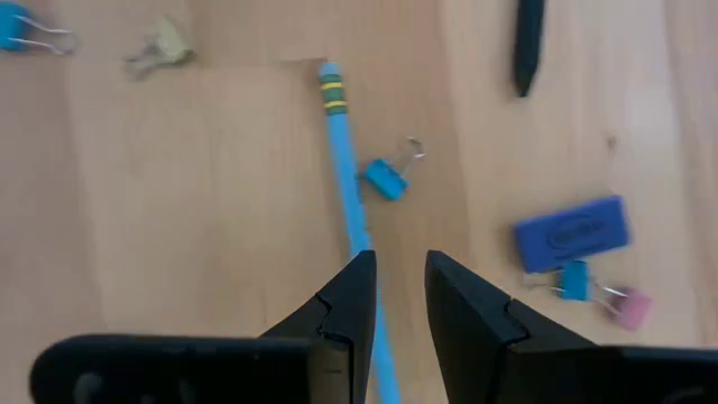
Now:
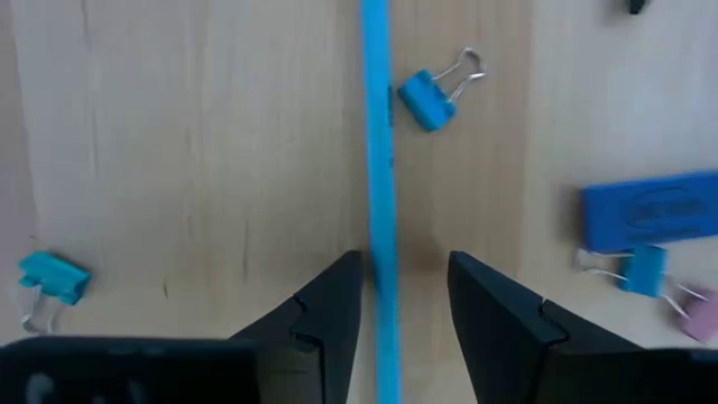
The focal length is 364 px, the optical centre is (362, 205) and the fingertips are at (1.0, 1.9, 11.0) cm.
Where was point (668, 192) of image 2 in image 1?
[577, 219]
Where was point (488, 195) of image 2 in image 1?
[443, 241]
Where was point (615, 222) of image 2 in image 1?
[543, 247]
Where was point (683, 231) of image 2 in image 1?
[596, 247]
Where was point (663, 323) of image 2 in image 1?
[602, 321]
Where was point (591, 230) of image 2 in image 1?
[526, 256]
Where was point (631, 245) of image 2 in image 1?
[559, 263]
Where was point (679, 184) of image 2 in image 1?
[584, 212]
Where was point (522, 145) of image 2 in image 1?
[462, 200]
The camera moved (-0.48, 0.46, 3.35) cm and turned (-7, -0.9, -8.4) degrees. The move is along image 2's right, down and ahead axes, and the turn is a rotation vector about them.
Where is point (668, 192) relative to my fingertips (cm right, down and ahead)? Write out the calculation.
Match in image 1: (577, 219)
Lens distortion: small
Without the rotation = (577, 219) rotated by (7, 0.9, 8.4) degrees = (583, 207)
Parallax in x = 583 - 668 = -85 px
Pixels from centre = 583 - 362 = 221 px
Depth = (focal length × move right - pixels from centre × move ahead) / parallax = (364 × (-0.48) - 221 × 3.35) / (-85) = (-174.72 - 740.35) / (-85) = -915.07 / (-85) = 10.8 cm
Right of the camera = (x - centre x) × depth / focal length = (668 - 362) × 10.8 / 364 = 9.1 cm
Down from the camera = (y - centre y) × depth / focal length = (192 - 205) × 10.8 / 364 = -0.4 cm
Offset = (right, down, depth) - fingertips = (9.1, -0.4, 10.8) - (1.0, 1.9, 11.0) = (8.1, -2.3, -0.2) cm
Would closing now pinch that exact spot? no
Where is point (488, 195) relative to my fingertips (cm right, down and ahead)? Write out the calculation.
Match in image 1: (443, 241)
Lens distortion: small
Without the rotation = (443, 241) rotated by (7, 0.9, 8.4) degrees = (446, 208)
Parallax in x = 446 - 488 = -42 px
Pixels from centre = 446 - 362 = 84 px
Depth = (focal length × move right - pixels from centre × move ahead) / parallax = (364 × (-0.48) - 84 × 3.35) / (-42) = (-174.72 - 281.4) / (-42) = -456.12 / (-42) = 10.9 cm
Right of the camera = (x - centre x) × depth / focal length = (488 - 362) × 10.9 / 364 = 3.8 cm
Down from the camera = (y - centre y) × depth / focal length = (195 - 205) × 10.9 / 364 = -0.3 cm
Offset = (right, down, depth) - fingertips = (3.8, -0.3, 10.9) - (1.0, 1.9, 11.0) = (2.8, -2.2, -0.1) cm
Would closing now pinch that exact spot? no
